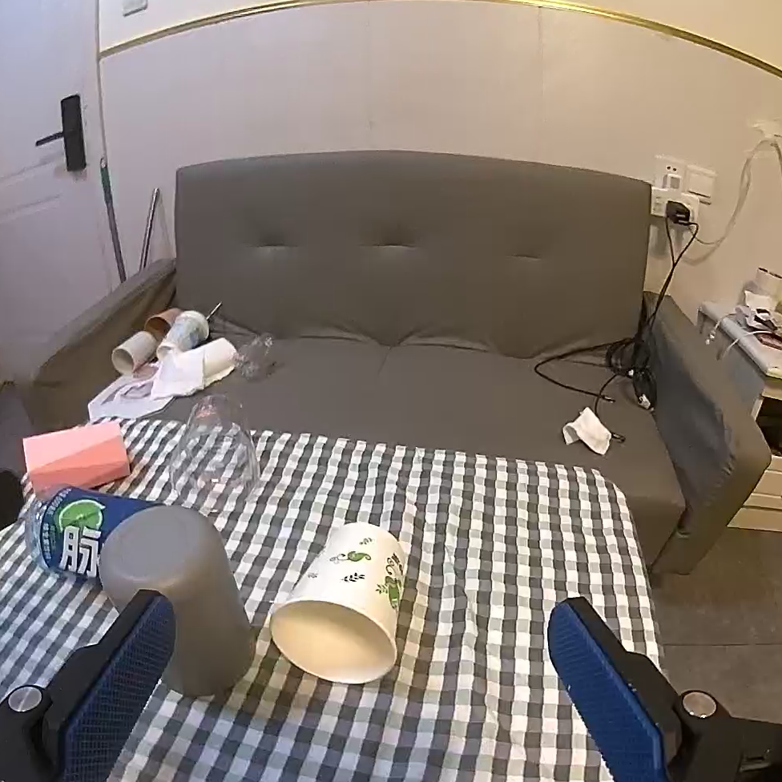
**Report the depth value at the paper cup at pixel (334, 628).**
286 millimetres

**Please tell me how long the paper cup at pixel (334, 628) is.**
96 millimetres

